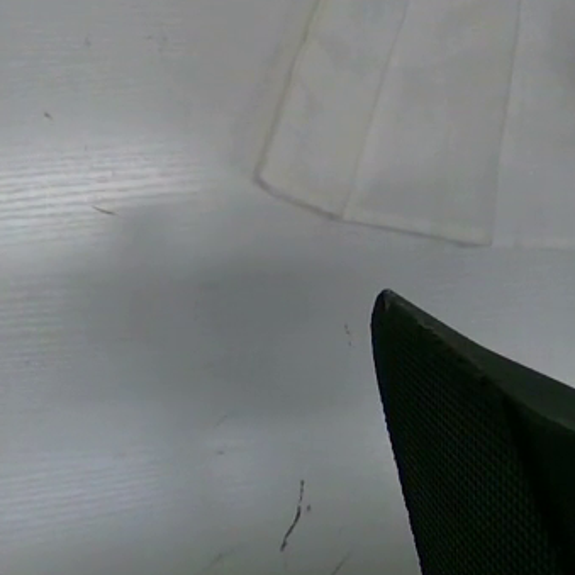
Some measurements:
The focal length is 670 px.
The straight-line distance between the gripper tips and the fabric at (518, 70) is 0.31 meters.
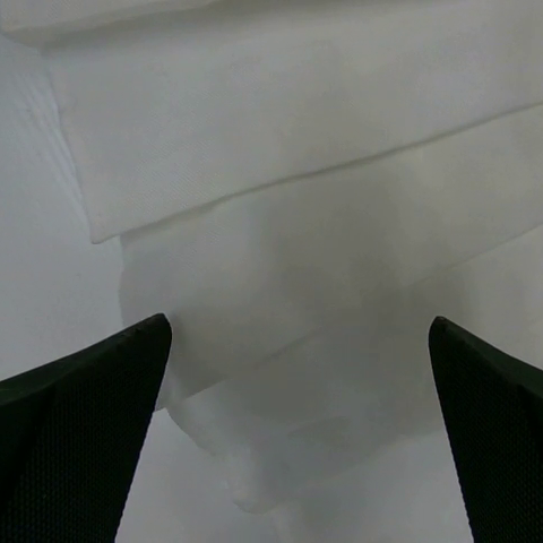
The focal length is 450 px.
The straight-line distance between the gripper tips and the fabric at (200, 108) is 0.10 meters.
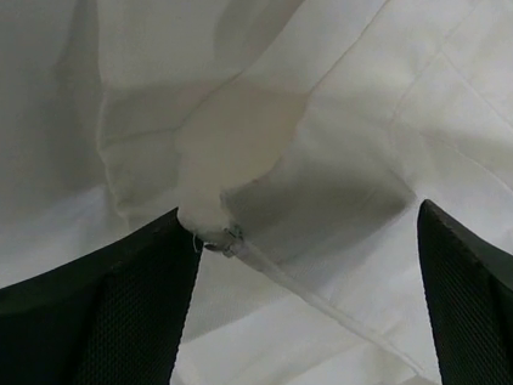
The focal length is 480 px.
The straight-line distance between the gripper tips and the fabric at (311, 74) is 0.05 meters.
